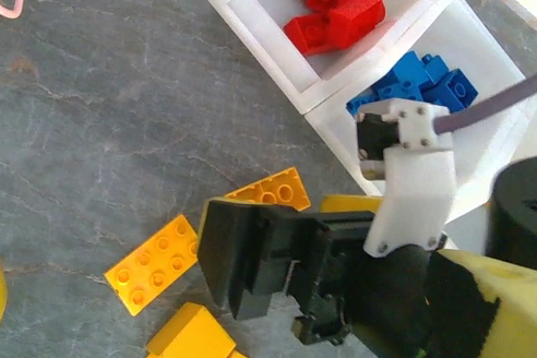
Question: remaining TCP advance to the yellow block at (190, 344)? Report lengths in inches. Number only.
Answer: 3.9

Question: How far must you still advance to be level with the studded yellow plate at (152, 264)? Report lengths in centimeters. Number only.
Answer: 13.7

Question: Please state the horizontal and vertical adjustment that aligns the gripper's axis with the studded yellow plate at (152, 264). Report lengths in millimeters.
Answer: left: 38 and down: 135

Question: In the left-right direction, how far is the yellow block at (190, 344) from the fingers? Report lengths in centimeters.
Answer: left: 1.2

